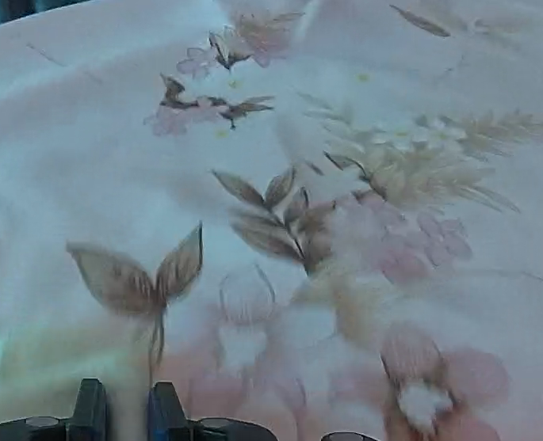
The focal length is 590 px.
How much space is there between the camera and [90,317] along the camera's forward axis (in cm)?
17.7

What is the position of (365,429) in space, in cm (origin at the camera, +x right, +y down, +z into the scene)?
(2.7, 5.4, 15.0)

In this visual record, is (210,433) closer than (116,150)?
Yes

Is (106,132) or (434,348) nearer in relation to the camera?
(434,348)

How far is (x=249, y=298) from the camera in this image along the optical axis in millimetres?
183

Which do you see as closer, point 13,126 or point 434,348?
point 434,348

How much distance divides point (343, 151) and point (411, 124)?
0.04 metres

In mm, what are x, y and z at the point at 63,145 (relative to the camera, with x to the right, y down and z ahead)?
(-88, -33, 242)

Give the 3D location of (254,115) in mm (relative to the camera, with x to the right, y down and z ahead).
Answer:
(-7, -46, 256)

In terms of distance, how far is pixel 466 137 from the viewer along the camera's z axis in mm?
243

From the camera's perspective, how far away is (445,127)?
0.810 ft

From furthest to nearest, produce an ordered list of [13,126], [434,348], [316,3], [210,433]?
1. [316,3]
2. [13,126]
3. [434,348]
4. [210,433]

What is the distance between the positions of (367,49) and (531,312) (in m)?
0.17

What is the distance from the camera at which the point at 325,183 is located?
0.729ft

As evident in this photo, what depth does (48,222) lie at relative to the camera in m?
0.21

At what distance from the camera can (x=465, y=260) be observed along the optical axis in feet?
0.63

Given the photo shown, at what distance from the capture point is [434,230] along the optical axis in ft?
0.67

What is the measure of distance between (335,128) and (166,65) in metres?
0.10

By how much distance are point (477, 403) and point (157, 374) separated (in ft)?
0.30

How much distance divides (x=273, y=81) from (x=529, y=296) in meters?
0.15

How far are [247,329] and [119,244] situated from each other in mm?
58

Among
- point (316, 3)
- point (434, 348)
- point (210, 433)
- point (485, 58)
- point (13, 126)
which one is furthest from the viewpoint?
point (316, 3)

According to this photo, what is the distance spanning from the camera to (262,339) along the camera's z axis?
172 mm
